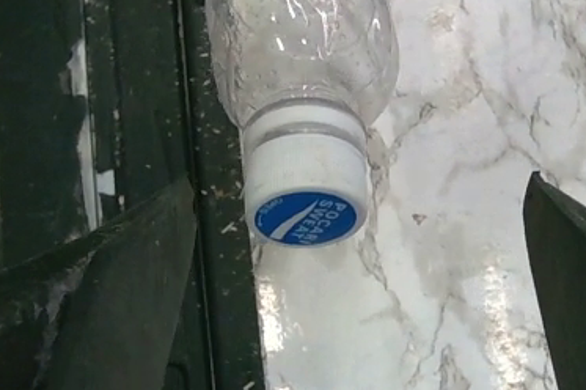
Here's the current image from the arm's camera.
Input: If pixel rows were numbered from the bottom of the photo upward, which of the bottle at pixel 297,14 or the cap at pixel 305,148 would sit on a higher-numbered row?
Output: The bottle
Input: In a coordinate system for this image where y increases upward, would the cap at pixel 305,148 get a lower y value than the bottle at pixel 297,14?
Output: Yes
